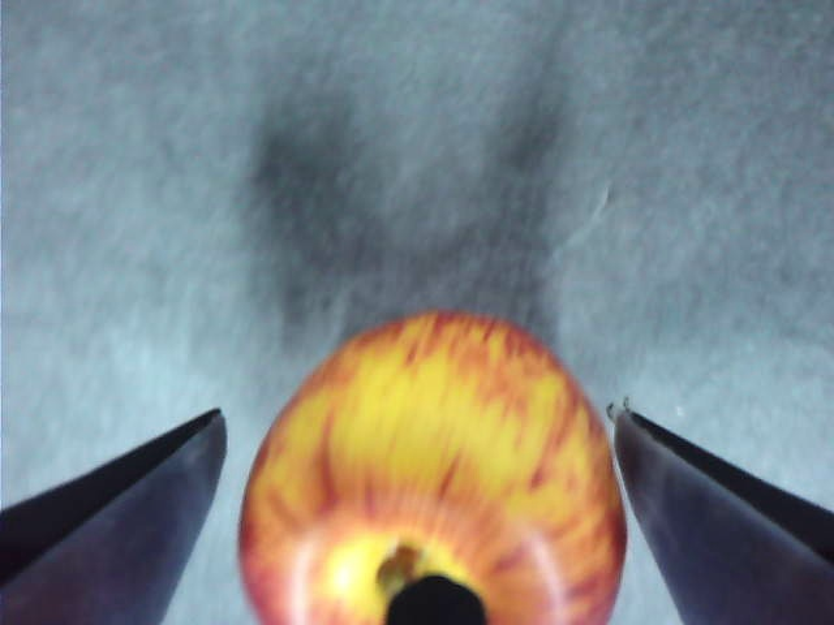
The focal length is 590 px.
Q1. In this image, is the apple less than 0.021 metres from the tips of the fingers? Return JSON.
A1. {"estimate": false}

